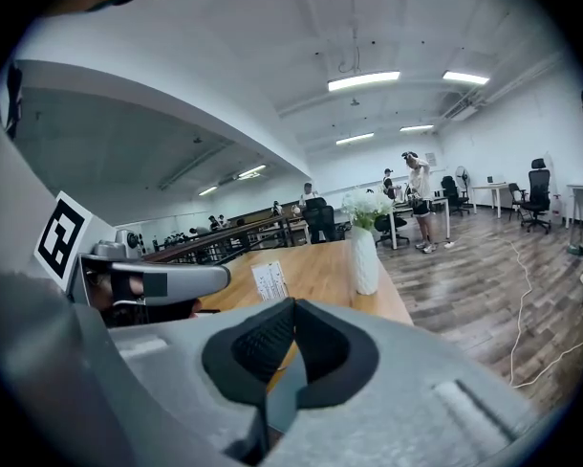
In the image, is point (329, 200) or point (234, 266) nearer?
point (234, 266)

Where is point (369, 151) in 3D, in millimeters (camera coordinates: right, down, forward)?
(2961, -3083, 4608)

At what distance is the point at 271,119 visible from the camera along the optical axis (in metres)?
2.616

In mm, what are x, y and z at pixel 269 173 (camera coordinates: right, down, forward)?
(-869, -2397, 5485)

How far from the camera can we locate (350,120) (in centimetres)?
362.3

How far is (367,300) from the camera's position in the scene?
1.177ft

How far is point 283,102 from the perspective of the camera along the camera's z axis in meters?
2.679

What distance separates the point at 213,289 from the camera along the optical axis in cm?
12.0

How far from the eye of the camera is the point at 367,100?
2712 millimetres

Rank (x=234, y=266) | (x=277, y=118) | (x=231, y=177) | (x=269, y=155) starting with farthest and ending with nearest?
(x=231, y=177)
(x=277, y=118)
(x=269, y=155)
(x=234, y=266)

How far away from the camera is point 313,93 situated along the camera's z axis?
2.469 metres

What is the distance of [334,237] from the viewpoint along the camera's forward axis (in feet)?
7.274

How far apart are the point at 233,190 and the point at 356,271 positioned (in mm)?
6326

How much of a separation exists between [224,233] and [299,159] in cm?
388.2

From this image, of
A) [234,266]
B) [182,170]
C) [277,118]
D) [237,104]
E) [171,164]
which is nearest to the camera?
[234,266]

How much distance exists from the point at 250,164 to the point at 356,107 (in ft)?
13.508

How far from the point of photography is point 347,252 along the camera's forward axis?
2.517ft

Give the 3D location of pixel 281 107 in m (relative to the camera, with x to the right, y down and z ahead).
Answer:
(-0.255, -3.070, 2.827)

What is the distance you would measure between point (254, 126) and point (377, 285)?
2.528 meters

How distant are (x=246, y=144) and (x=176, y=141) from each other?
2.564 metres

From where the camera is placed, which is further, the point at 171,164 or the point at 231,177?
the point at 231,177

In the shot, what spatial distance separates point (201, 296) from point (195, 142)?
3.527 metres

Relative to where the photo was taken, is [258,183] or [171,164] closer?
[171,164]
